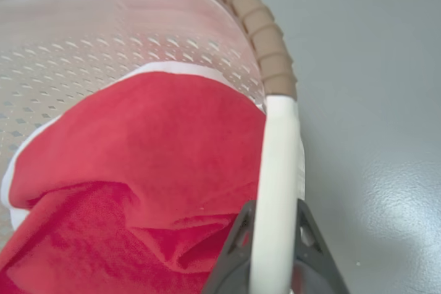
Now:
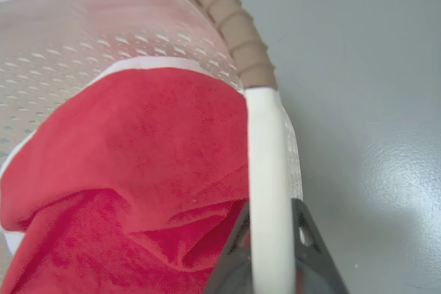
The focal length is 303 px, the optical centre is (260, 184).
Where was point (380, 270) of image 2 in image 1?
[375, 293]
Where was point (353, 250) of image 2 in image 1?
[350, 271]
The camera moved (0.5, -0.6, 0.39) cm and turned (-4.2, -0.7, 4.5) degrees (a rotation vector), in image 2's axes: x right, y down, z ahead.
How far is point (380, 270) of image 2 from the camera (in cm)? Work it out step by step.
In image 1: (375, 293)
Lens distortion: small
Without the rotation = (375, 293) rotated by (4.2, 0.7, -4.5) degrees = (384, 260)
Disparity in y = 260 - 270 = -10 px
Pixels from centre = 260 - 184 = 76 px
Depth = (focal length * move down - pixels from centre * move ahead) / disparity = (303 * (-0.6) - 76 * 0.39) / (-10) = (-181.8 - 29.64) / (-10) = -211.44 / (-10) = 21.1 cm
